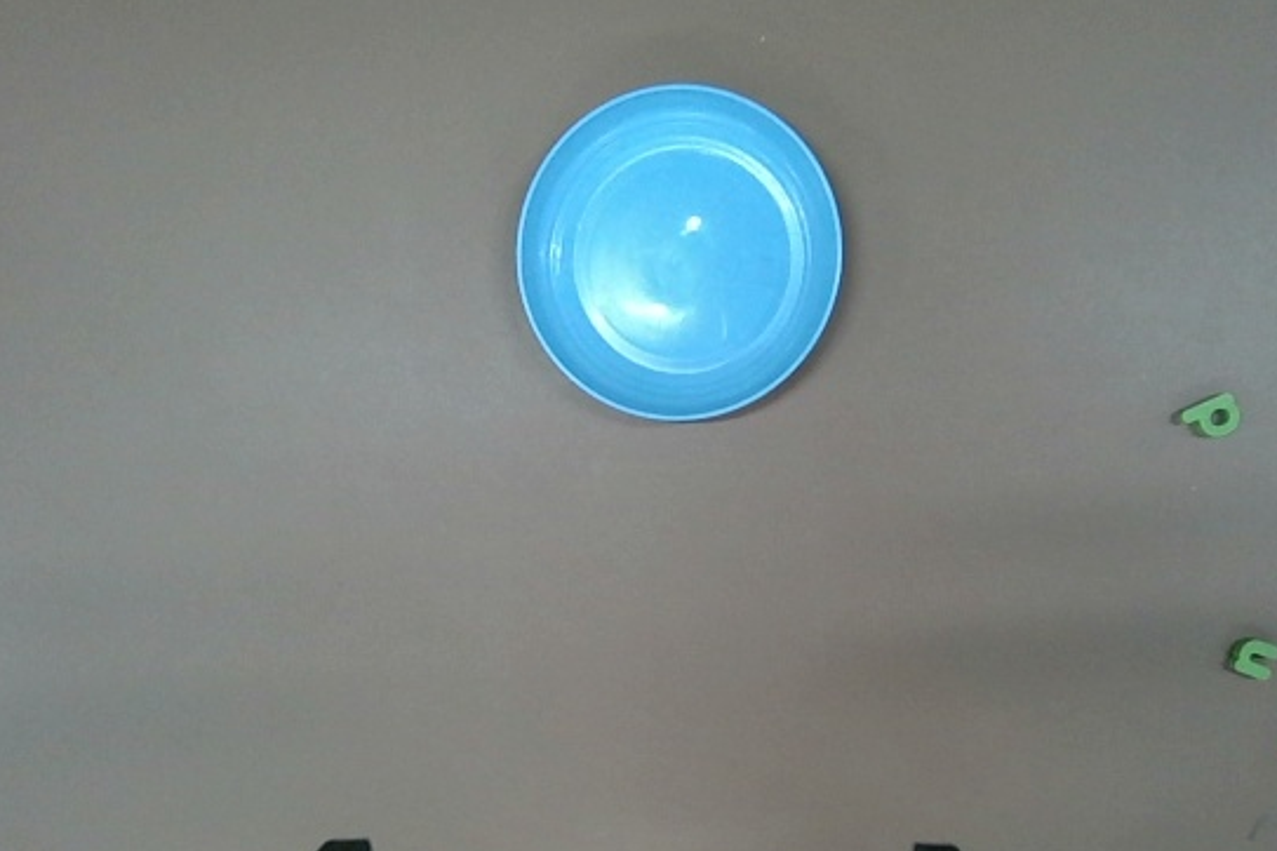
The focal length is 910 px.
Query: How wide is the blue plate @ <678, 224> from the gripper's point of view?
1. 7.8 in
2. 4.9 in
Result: 1.
